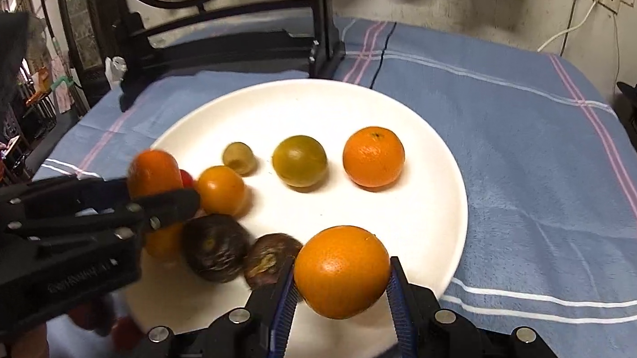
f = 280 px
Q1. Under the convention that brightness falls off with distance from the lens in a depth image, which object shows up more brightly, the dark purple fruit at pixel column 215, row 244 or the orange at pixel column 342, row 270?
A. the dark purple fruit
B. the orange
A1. B. the orange

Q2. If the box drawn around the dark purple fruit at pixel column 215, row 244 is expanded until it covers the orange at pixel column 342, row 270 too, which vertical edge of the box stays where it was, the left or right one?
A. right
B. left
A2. B. left

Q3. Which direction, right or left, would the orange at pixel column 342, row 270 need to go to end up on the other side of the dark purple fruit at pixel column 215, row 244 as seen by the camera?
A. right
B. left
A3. B. left

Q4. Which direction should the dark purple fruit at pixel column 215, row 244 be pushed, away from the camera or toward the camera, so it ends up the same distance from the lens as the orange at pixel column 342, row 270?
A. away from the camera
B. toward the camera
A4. B. toward the camera

